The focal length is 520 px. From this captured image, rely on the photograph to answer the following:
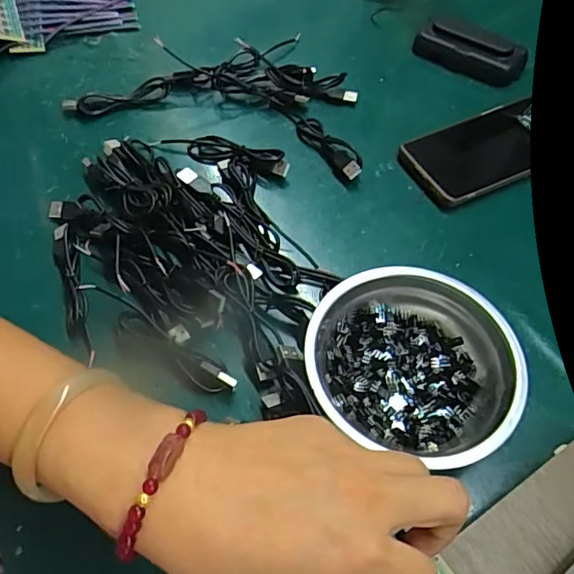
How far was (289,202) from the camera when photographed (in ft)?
1.386

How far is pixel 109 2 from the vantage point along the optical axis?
0.571 meters

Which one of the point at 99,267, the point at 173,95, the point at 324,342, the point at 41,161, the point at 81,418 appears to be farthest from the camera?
the point at 173,95

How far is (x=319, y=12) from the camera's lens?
118.8 cm

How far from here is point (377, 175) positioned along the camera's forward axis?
44.2cm

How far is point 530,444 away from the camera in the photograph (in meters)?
0.319

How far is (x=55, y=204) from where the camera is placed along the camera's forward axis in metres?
0.402

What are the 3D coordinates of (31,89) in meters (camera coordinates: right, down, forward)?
(-0.248, -0.192, 0.504)

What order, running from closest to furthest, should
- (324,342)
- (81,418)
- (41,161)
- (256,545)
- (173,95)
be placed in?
(256,545), (81,418), (324,342), (41,161), (173,95)

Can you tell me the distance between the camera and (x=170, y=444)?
0.197 m

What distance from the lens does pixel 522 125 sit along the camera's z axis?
0.435 meters

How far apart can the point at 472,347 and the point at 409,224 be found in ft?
0.382

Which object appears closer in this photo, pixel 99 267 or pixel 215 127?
pixel 99 267

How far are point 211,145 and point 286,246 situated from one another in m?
0.127

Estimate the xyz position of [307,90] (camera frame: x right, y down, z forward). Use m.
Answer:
(0.019, -0.183, 0.485)

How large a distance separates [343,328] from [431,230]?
0.415ft

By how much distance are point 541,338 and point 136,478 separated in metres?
0.289

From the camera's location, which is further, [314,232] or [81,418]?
[314,232]

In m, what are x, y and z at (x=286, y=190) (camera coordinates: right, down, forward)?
(-0.001, -0.081, 0.434)

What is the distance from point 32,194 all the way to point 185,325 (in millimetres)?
180

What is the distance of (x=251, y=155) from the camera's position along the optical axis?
438 millimetres

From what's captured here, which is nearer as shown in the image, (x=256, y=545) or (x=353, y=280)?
(x=256, y=545)

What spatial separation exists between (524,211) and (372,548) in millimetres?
324
